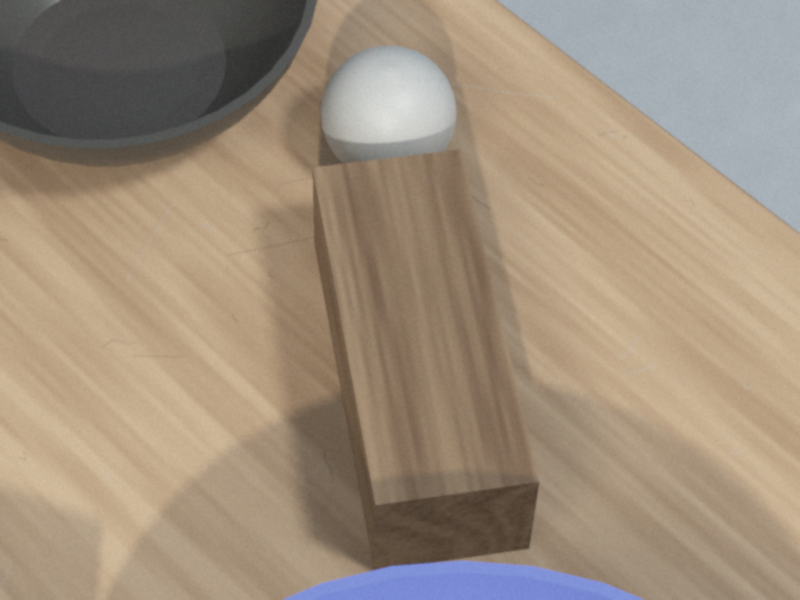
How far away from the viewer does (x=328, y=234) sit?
583mm

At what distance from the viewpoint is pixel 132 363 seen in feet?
1.97

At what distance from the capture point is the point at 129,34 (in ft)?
2.18

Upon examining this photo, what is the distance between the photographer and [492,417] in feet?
1.81

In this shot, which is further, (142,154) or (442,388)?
(142,154)

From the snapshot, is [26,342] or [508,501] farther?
[26,342]

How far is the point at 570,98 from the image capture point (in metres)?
0.66

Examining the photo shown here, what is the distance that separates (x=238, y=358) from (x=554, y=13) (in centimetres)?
110.9

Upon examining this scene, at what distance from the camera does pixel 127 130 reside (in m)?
0.64

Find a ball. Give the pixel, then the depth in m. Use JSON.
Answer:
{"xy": [387, 106], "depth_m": 0.608}

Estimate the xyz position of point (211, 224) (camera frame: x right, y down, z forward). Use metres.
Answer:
(-0.056, -0.022, 0.629)

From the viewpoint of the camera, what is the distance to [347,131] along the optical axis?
0.61 meters

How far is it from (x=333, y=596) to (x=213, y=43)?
0.23 metres

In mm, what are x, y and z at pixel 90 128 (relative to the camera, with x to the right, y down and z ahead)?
(-93, -52, 643)

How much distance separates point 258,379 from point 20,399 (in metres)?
0.07

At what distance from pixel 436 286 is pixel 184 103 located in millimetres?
120

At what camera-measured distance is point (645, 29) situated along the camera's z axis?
1.67 metres

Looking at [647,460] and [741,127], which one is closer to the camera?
[647,460]
